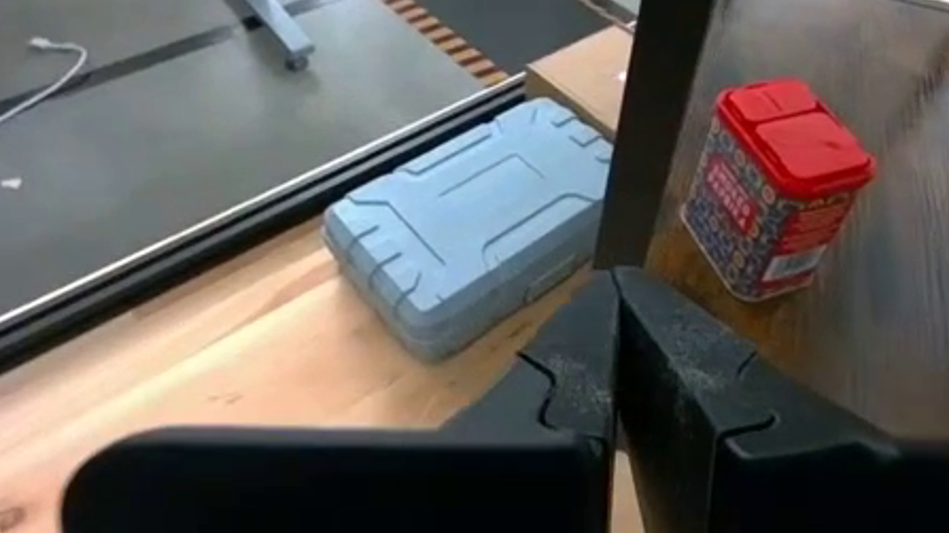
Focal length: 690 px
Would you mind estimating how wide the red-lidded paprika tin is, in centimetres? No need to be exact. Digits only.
7
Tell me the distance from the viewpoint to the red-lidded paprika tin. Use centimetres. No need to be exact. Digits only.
28
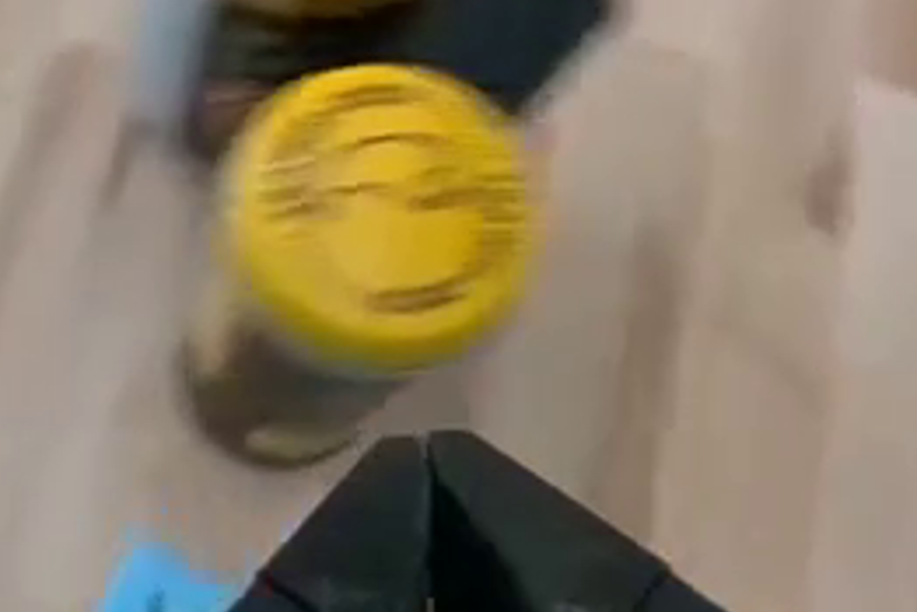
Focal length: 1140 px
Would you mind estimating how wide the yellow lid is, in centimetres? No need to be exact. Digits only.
5
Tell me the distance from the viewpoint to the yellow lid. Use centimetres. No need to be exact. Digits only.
18
